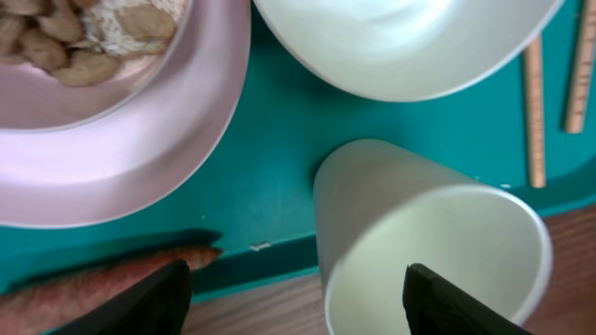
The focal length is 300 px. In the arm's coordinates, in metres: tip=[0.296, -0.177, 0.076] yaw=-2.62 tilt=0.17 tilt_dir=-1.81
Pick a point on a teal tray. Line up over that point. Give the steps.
Teal tray: at (271, 199)
Going straight down, the gripper lands at: (281, 183)
Gap right in the picture ≈ -0.006 m
Gap up in the picture ≈ -0.010 m
Picture right, in the arm's axes = (cos(yaw), sin(yaw)) = (cos(-2.62), sin(-2.62)) = (-0.867, -0.498)
Picture up, in the arm's axes = (-sin(yaw), cos(yaw)) = (0.498, -0.867)
Move = gap right × picture right + gap up × picture up = -0.006 × (-0.867, -0.498) + (-0.010) × (0.498, -0.867) = (0.000, 0.012) m
Target = tip + move = (0.296, -0.177) + (0.000, 0.012) = (0.296, -0.165) m
Distance to move = √(0.000² + 0.012²) = 0.012 m
Lined up already (within 0.02 m)? 0.012 < 0.02, so yes
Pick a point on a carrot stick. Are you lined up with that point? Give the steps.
Carrot stick: at (94, 288)
Going straight down, the gripper lands at: (281, 183)
Gap right in the picture ≈ -0.099 m
Gap up in the picture ≈ -0.048 m
Picture right, in the arm's axes = (cos(yaw), sin(yaw)) = (cos(-2.62), sin(-2.62)) = (-0.867, -0.498)
Picture up, in the arm's axes = (-sin(yaw), cos(yaw)) = (0.498, -0.867)
Move = gap right × picture right + gap up × picture up = -0.099 × (-0.867, -0.498) + (-0.048) × (0.498, -0.867) = (0.062, 0.091) m
Target = tip + move = (0.296, -0.177) + (0.062, 0.091) = (0.358, -0.086) m
Distance to move = √(0.062² + 0.091²) = 0.110 m
Lined up (within 0.02 m)? 0.110 ≥ 0.02, so no
